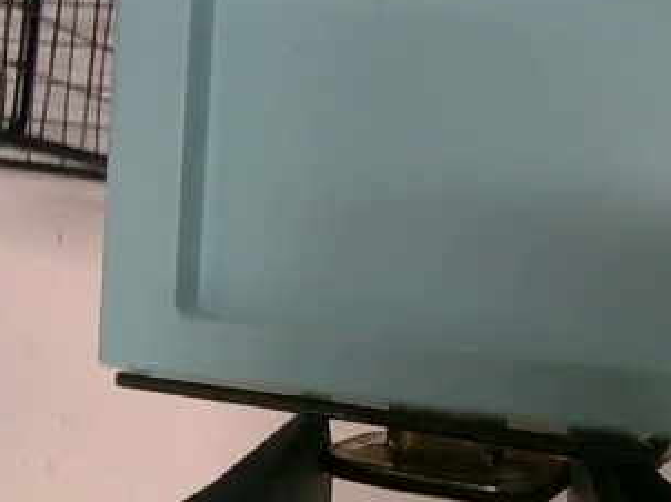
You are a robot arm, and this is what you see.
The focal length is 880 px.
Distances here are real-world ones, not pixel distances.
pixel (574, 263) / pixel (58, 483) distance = 28.5 centimetres
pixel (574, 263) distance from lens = 9.8 centimetres
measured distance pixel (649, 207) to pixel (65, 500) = 29.3 centimetres
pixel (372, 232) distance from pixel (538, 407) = 3.0 centimetres
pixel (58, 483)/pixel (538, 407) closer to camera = pixel (538, 407)
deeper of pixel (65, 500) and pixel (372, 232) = pixel (65, 500)
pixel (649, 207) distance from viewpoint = 9.4 centimetres
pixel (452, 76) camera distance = 10.6 centimetres
